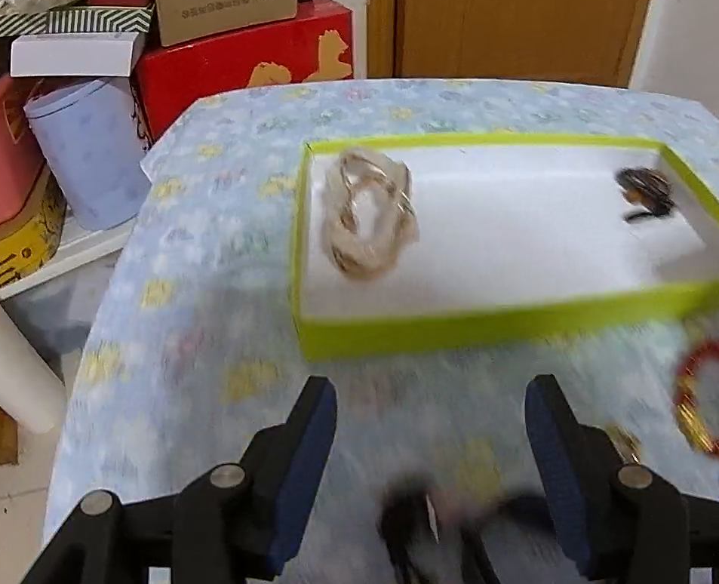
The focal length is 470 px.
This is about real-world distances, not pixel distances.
**Question:** Quick check: how far is pixel (327, 0) from pixel (155, 11)? Roughly is fine.
**Answer:** 35 centimetres

**Question:** How far into the scene is pixel (695, 191), counting from the camera? Roughly is fine.
**Answer:** 27 centimetres

**Question:** What is the direct line distance between pixel (712, 361) and pixel (66, 367)? Roughly is fine.
**Answer:** 102 centimetres

**Question:** So how far away from us is pixel (155, 11) in this picture? Roughly is fine.
**Answer:** 61 centimetres

**Question:** camera to pixel (294, 431) distance pls
Roughly is fine.
**Answer:** 10 centimetres

**Question:** Measure the straight-line distance from pixel (695, 191) to pixel (294, 431). Roughly is fine.
**Answer:** 32 centimetres

**Question:** Would you say pixel (327, 0) sits under 100 centimetres away from the camera? True or false?
**Answer:** True

